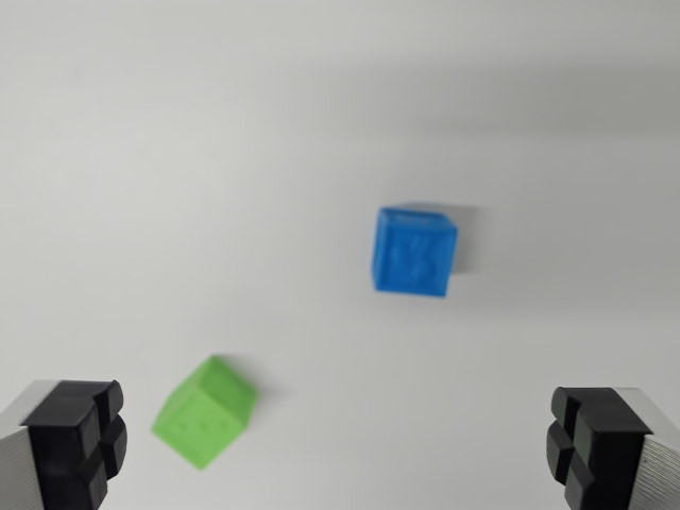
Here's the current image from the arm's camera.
Input: Check if point (613, 338) is closer to camera than point (439, 247). Reply YES or NO.
Output: NO.
Input: Say whether point (613, 182) is located less than 0.7 meters from the camera that shot this. Reply YES or NO.
Output: YES.
Input: Find the depth of point (45, 358). Report lengths in metres. No need to be exact. Digits only.
Output: 0.46
Input: What is the direct line distance between point (464, 265) and point (155, 325) in metres? No need to be exact. Digits only.
Output: 0.27
